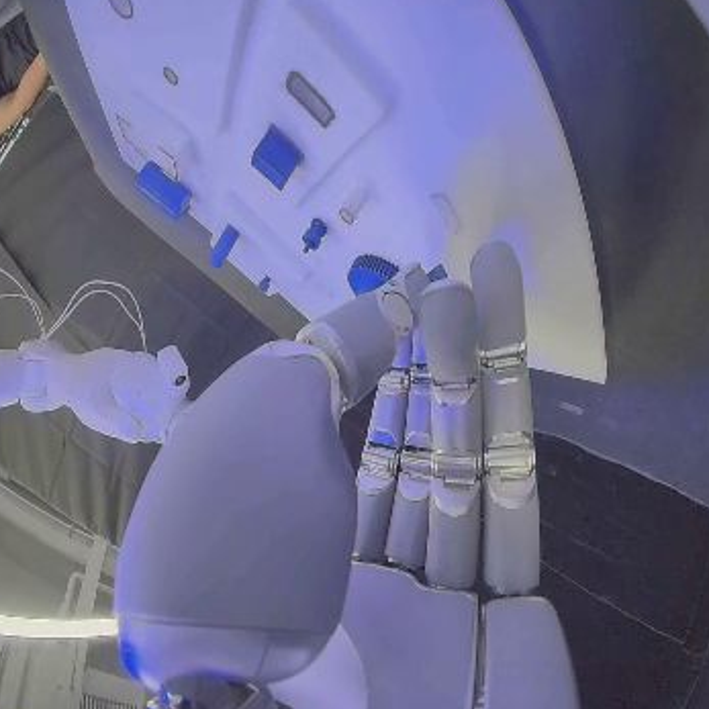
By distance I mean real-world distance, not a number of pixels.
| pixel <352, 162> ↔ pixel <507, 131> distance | 7.8 cm |
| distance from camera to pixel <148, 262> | 85.7 cm |
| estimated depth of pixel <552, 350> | 15.6 cm |
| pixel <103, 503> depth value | 82.7 cm |
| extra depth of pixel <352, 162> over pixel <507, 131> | 5.3 cm |
